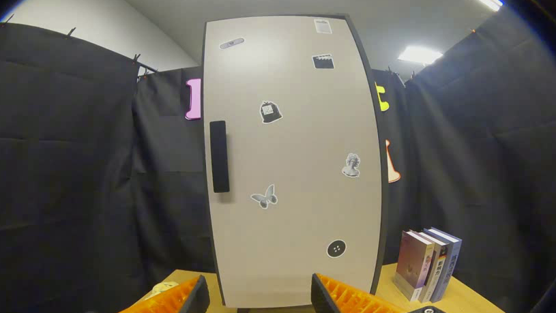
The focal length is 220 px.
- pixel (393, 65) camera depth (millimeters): 3215
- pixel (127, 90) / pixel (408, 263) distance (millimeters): 1690
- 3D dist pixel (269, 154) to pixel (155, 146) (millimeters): 930
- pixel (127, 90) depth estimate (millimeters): 1111
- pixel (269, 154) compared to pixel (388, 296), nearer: pixel (269, 154)
